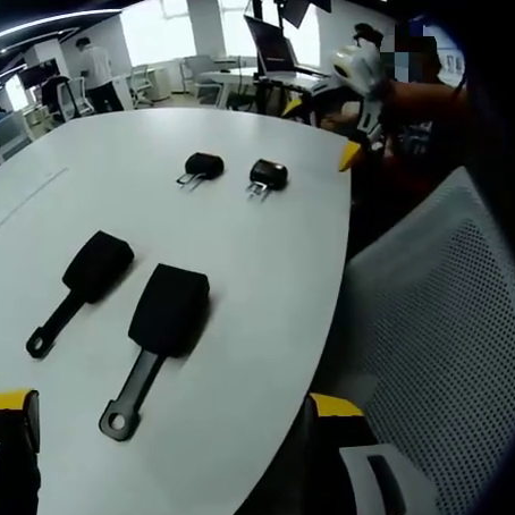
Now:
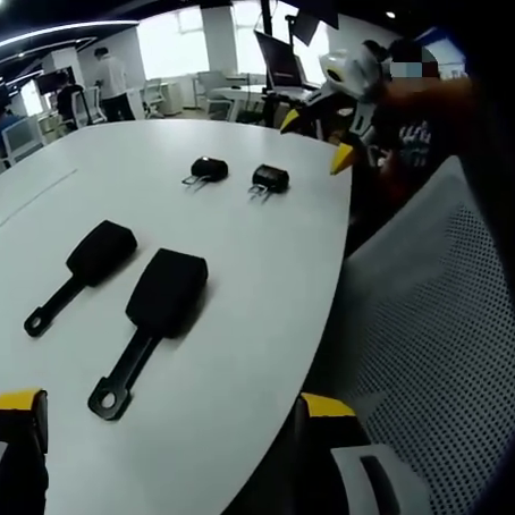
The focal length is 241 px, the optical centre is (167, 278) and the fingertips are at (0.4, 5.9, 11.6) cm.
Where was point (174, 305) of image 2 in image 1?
[176, 326]
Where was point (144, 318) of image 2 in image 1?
[148, 340]
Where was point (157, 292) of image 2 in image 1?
[158, 312]
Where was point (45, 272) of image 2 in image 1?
[42, 284]
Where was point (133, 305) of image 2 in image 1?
[135, 327]
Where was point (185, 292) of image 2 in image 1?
[187, 310]
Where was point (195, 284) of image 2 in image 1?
[197, 302]
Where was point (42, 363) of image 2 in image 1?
[48, 385]
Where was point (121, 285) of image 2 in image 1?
[121, 299]
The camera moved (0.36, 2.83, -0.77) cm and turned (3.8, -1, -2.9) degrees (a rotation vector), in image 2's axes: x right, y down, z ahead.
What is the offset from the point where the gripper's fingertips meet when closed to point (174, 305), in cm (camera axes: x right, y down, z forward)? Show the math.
Same point in image 1: (176, 326)
Lens distortion: small
Without the rotation = (176, 326) rotated by (-3.8, 1, 2.9) degrees = (177, 343)
Parallax in y = 343 - 305 = 38 px
Pixels from centre = 343 - 278 = 65 px
Depth = (focal length · move down - pixels from centre · move ahead) / parallax = (241 · 2.83 - 65 · (-0.77)) / 38 = (682.03 - (-50.05)) / 38 = 732.08 / 38 = 19.3 cm
Right of the camera = (x - centre x) · depth / focal length = (174 - 167) · 19.3 / 241 = 0.6 cm
Down from the camera = (y - centre y) · depth / focal length = (305 - 278) · 19.3 / 241 = 2.2 cm
From the fingertips = (right, down, depth) - fingertips = (0.6, 2.2, 19.3) - (0.4, 5.9, 11.6) = (0.2, -3.7, 7.7) cm
Would the fingertips close on that exact spot? no
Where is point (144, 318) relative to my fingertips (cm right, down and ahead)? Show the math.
Same point in image 1: (148, 340)
Lens distortion: small
Without the rotation = (148, 340) rotated by (-3.8, 1, 2.9) degrees = (148, 356)
Parallax in y = 356 - 318 = 38 px
Pixels from centre = 356 - 278 = 78 px
Depth = (focal length · move down - pixels from centre · move ahead) / parallax = (241 · 2.83 - 78 · (-0.77)) / 38 = (682.03 - (-60.06)) / 38 = 742.09 / 38 = 19.5 cm
Right of the camera = (x - centre x) · depth / focal length = (144 - 167) · 19.5 / 241 = -1.9 cm
Down from the camera = (y - centre y) · depth / focal length = (318 - 278) · 19.5 / 241 = 3.2 cm
From the fingertips = (right, down, depth) - fingertips = (-1.9, 3.2, 19.5) - (0.4, 5.9, 11.6) = (-2.3, -2.7, 7.9) cm
Would the fingertips close on that exact spot? no
